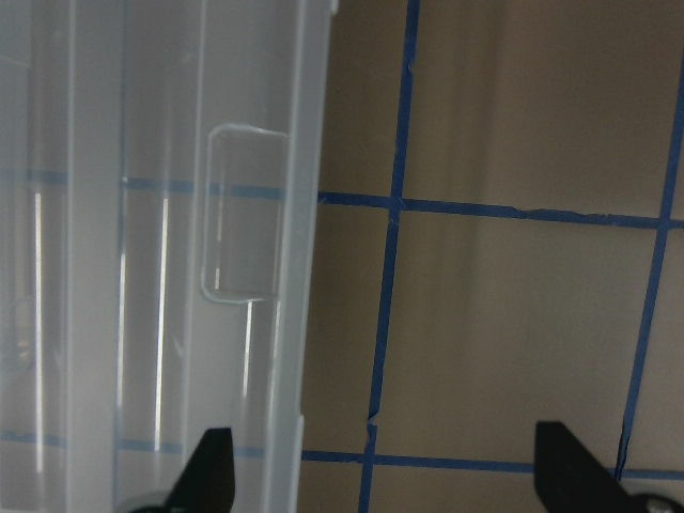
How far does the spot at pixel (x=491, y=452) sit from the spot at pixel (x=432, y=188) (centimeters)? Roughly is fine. 25 centimeters
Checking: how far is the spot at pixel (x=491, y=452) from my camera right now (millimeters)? 464 millimeters
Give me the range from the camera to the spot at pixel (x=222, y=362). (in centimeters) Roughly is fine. 44 centimeters
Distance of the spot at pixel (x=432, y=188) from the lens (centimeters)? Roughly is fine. 42 centimeters
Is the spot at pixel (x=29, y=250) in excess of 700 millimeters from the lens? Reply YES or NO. NO
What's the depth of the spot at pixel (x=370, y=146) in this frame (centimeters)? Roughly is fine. 42 centimeters
